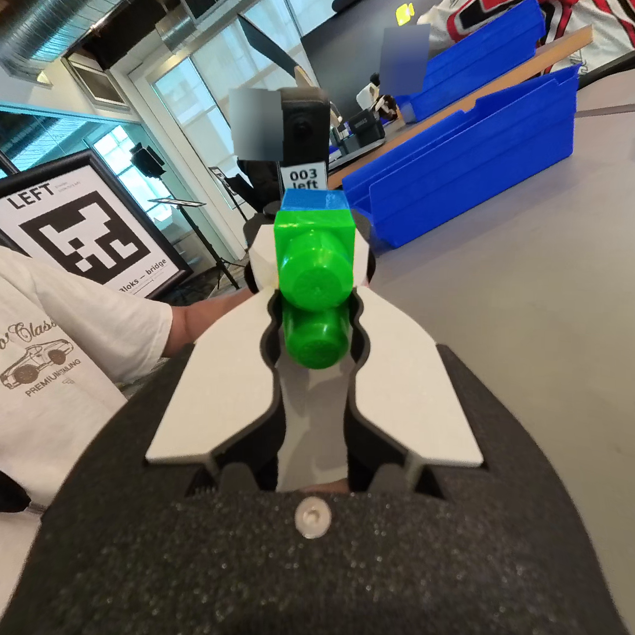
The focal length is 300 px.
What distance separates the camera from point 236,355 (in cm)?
8.8

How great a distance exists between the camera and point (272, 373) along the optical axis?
82 mm

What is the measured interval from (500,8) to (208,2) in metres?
4.022

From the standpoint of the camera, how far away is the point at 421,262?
0.373 metres

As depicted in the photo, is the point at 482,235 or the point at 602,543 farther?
the point at 482,235

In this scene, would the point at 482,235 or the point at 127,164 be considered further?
the point at 127,164

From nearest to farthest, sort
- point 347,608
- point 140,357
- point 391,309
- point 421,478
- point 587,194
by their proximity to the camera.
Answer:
point 347,608, point 421,478, point 391,309, point 587,194, point 140,357

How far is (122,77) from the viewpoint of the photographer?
397.4cm

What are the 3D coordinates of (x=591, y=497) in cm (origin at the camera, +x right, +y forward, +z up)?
(12.0, 13.1, -7.8)

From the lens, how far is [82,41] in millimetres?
3326

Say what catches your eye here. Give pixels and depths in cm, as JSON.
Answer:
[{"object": "green block", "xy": [315, 285], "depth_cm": 10.6}]

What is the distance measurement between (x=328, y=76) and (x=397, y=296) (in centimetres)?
390.3

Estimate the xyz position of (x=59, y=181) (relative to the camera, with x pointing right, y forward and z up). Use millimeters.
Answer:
(-484, 549, 256)

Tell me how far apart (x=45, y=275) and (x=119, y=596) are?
1.494 feet

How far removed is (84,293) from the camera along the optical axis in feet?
1.267

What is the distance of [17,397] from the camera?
0.287 m

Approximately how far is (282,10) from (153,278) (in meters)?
5.182

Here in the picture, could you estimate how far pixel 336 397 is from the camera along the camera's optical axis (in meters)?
0.258
